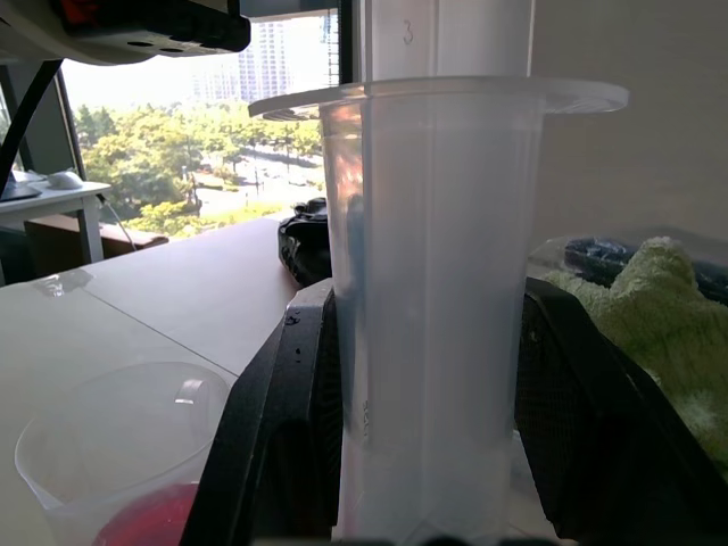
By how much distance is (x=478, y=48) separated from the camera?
6.9 cm

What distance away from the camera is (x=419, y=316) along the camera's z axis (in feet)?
0.240

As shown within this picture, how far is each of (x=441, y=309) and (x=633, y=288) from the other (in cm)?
30.0

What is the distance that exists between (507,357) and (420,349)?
0.016 meters

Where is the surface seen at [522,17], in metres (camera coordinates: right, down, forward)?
(0.026, -0.040, 0.070)

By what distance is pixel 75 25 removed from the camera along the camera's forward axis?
11.3cm

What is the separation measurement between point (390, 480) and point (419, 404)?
0.065 feet

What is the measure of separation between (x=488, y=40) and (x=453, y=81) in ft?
0.040

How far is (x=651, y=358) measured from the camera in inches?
12.08

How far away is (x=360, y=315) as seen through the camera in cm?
7.8

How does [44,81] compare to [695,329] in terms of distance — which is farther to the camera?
[695,329]

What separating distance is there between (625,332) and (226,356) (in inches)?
12.67

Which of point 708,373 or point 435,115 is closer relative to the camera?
point 435,115

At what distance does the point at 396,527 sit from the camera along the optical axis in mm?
90

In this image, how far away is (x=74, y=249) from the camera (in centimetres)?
95.0

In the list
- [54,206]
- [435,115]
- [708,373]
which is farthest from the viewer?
[54,206]

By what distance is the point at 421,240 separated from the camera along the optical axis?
7.0 centimetres

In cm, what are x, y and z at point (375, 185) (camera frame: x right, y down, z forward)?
(0.3, -1.4, 7.1)

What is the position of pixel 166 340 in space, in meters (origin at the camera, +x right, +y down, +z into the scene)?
(-0.182, 0.067, 0.432)

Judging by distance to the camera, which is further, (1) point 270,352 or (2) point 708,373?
(2) point 708,373

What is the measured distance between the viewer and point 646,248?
33.4 centimetres

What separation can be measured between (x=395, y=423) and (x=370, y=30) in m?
0.068

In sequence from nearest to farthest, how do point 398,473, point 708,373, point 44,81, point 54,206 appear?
point 398,473 < point 44,81 < point 708,373 < point 54,206
